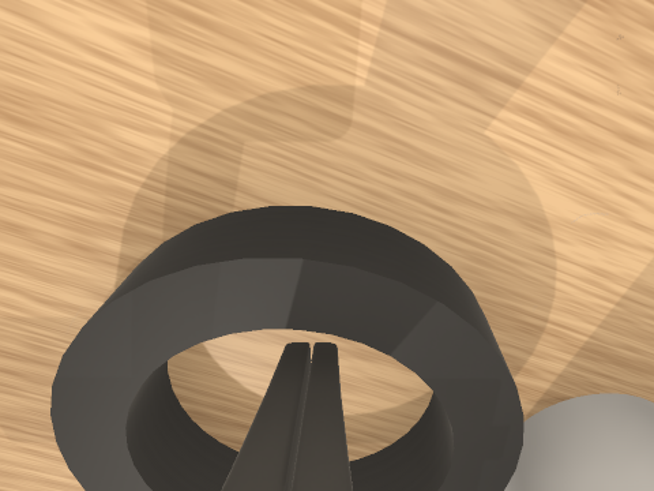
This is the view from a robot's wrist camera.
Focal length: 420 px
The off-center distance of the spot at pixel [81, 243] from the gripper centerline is 5.5 cm left.
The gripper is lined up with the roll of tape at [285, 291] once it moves 0.2 cm left and 2.7 cm up.
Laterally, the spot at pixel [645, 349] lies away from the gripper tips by 9.0 cm right.
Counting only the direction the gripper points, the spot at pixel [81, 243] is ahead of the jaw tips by 1.1 cm.
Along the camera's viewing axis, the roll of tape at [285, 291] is 7.8 cm out.
